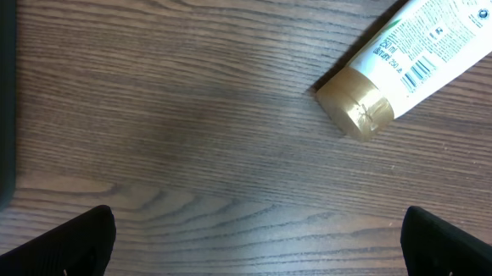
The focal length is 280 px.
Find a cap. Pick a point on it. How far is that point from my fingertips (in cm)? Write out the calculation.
Where the fingertips would meet: pixel (250, 221), depth ≈ 9.5 cm
Cap: pixel (353, 102), depth ≈ 16.8 cm
Ahead = object depth - fingertip depth = 16.8 - 9.5 = 7.3 cm
Right of the fingertips ≈ 6.2 cm
Down from the fingertips ≈ -4.8 cm
Straight-line distance = sqrt(ahead^2 + right^2 + down^2) = sqrt(7.3^2 + 6.2^2 + (-4.8)^2) = 10.7 cm
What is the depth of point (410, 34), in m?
0.171
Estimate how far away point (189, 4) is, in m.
0.208
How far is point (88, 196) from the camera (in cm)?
23.6
